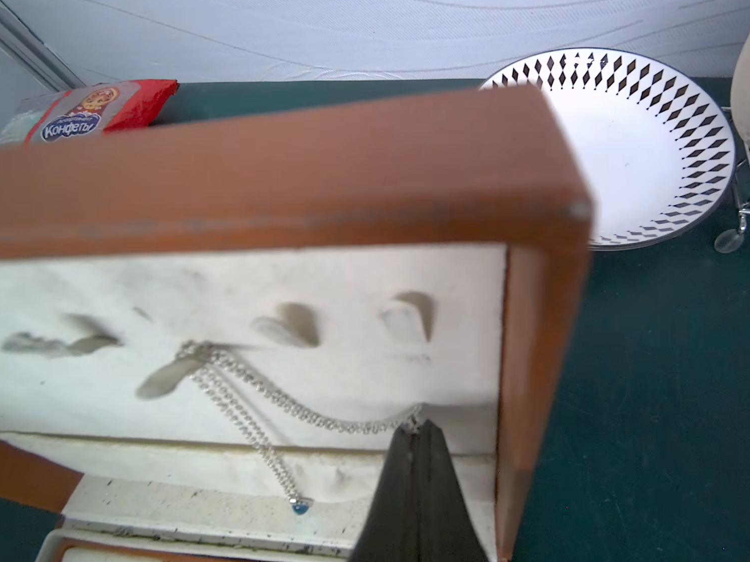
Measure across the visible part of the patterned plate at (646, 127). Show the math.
Real size ≈ 18.8 cm
Edge pixels: (567, 49), (689, 227)
Size in the image = √((689 - 567)² + (227 - 49)²) = 216 px
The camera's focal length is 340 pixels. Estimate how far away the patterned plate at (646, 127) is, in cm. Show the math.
Depth = focal length · real size / size in the image = 340 · 18.8 / 216 = 29.6 cm
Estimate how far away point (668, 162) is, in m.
0.29
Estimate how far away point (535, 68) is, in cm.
32.9
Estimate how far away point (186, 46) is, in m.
0.46
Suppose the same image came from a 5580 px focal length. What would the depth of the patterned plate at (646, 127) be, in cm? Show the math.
Depth = focal length · real size / size in the image = 5580 · 18.8 / 216 = 485.7 cm
